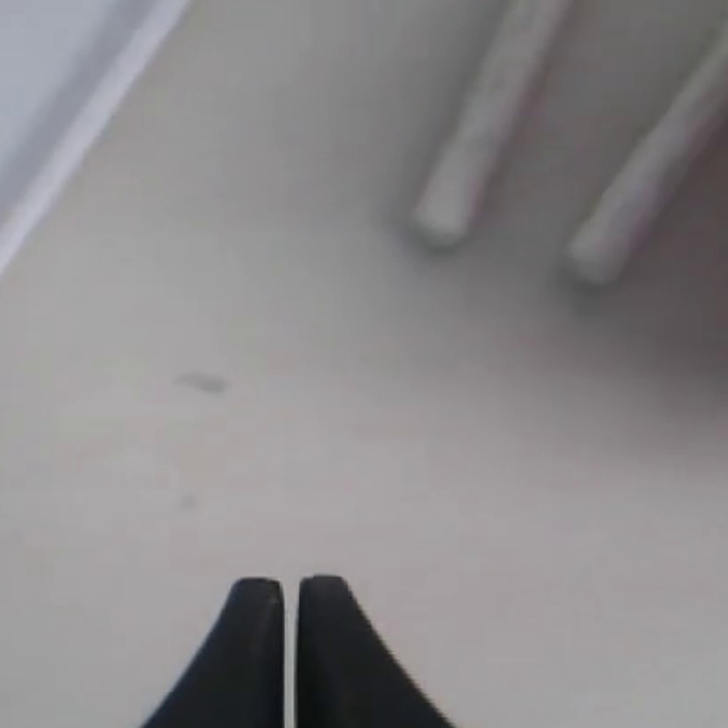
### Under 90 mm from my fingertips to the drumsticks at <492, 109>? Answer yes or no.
No.

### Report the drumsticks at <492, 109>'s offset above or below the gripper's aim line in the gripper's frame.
Up by 64 mm.

